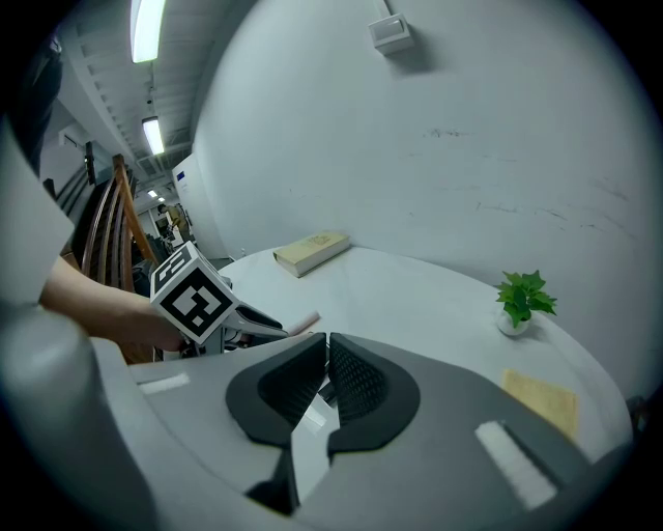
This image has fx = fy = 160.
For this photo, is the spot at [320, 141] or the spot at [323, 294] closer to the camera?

The spot at [323, 294].

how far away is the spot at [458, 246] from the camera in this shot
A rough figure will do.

0.32 meters.

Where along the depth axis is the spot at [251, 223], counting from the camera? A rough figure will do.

1.13 meters.

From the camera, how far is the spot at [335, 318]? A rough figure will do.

0.29 meters.

